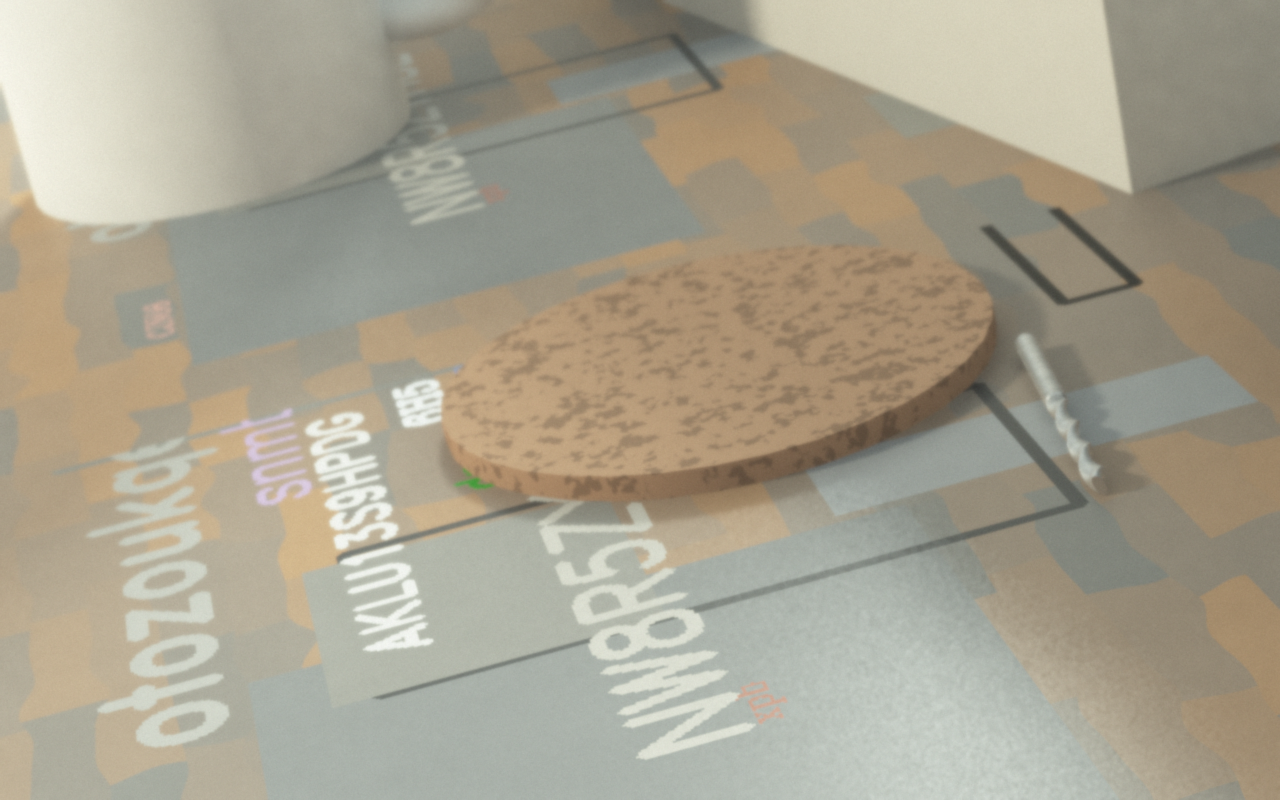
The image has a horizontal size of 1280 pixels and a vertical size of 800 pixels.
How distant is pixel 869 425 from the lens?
44.5 cm

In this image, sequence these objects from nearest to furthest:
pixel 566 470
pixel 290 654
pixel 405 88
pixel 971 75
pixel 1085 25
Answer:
pixel 290 654 → pixel 566 470 → pixel 1085 25 → pixel 971 75 → pixel 405 88

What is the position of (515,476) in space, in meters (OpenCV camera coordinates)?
(-0.018, 0.011, 0.455)

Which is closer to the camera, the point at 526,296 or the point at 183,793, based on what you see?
the point at 183,793

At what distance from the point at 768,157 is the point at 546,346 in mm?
95

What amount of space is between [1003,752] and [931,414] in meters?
0.101

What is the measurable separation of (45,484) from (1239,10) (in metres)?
0.210

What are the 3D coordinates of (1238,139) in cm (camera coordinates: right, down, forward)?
(10.1, -4.4, 52.5)

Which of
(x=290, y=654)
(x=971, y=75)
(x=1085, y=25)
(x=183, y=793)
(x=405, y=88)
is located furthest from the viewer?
(x=405, y=88)

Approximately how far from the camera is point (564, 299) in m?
0.529

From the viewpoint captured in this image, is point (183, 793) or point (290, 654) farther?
point (290, 654)

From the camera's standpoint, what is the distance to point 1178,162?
0.521 meters

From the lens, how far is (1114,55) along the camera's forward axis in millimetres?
511

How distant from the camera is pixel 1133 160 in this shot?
51.8cm

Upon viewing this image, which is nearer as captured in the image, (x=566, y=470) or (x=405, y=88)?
(x=566, y=470)

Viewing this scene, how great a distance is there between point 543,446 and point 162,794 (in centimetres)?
9.3

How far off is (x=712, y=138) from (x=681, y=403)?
13.9cm

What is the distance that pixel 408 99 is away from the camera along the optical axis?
65.6 centimetres

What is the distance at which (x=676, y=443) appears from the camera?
0.451m

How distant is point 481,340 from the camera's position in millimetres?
518

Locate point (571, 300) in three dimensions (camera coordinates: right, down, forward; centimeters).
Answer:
(-1.1, -1.6, 51.5)

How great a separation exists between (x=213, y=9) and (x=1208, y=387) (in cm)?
24.2

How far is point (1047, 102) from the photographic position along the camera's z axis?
537 mm
